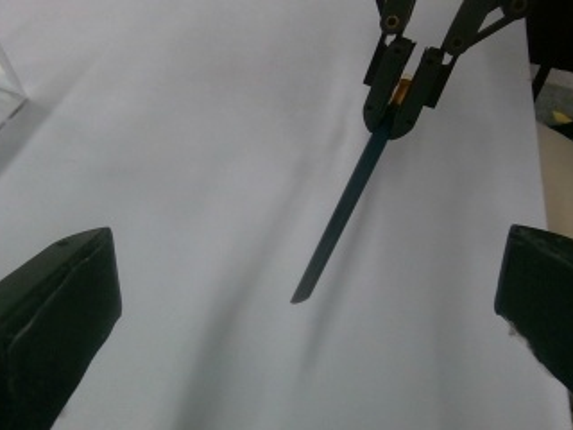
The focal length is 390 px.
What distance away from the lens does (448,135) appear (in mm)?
254

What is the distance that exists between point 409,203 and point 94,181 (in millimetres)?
169

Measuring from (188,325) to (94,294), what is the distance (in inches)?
3.66

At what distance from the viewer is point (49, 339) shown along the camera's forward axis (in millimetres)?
63

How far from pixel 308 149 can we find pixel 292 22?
131 mm

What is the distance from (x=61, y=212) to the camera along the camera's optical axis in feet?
0.605

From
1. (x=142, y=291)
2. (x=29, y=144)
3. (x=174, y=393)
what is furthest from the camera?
(x=29, y=144)

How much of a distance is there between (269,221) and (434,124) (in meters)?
0.135

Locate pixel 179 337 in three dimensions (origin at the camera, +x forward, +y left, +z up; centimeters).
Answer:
(16.1, 4.5, -5.2)

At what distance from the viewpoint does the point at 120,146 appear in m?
0.212

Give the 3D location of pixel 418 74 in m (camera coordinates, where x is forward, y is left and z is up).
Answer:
(0.168, -0.056, 0.060)

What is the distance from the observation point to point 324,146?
234 millimetres

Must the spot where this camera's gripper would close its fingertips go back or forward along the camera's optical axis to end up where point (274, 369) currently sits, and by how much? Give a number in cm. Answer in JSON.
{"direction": "forward", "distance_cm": 4.7}

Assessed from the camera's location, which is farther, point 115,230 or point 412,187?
point 412,187

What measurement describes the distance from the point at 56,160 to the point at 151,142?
0.164 feet

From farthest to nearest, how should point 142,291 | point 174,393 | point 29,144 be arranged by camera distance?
point 29,144 > point 142,291 > point 174,393

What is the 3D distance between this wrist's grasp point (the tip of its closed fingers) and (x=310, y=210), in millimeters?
94

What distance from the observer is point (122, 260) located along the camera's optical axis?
176 mm

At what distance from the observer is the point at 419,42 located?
1.007ft

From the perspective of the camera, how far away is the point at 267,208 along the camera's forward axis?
203mm

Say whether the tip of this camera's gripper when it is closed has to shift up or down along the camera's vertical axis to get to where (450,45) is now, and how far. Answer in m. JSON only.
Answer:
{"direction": "up", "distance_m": 0.079}

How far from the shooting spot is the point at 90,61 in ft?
0.805

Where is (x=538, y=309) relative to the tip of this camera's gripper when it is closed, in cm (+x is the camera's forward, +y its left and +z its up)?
(-3.1, -4.8, -1.2)

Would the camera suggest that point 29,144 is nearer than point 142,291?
No

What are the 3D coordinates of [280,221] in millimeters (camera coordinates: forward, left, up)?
(201, 4, -3)

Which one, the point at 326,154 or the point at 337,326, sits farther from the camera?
the point at 326,154

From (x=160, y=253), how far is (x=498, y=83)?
269 millimetres
